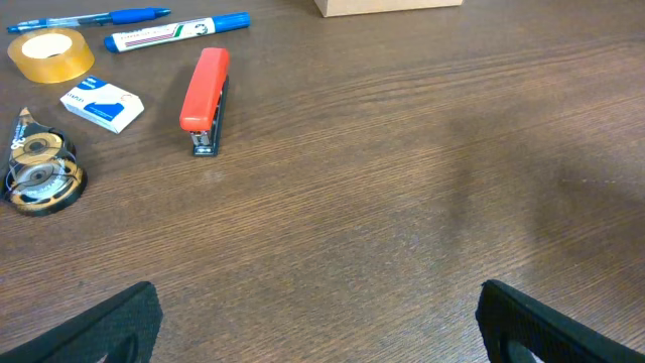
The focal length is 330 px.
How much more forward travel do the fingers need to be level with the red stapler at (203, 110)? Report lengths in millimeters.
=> Roughly 149 mm.
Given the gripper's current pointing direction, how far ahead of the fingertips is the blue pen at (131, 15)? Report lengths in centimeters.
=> Roughly 29.9 cm.
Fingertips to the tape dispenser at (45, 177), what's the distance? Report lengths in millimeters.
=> Roughly 216 mm.
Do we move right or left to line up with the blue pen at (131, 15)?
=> Left.
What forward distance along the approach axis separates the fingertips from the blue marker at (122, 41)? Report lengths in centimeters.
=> Roughly 25.4 cm.
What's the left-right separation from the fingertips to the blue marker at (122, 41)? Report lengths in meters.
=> 0.185 m to the left.
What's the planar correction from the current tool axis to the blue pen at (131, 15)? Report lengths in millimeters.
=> 195 mm to the left, 79 mm up.
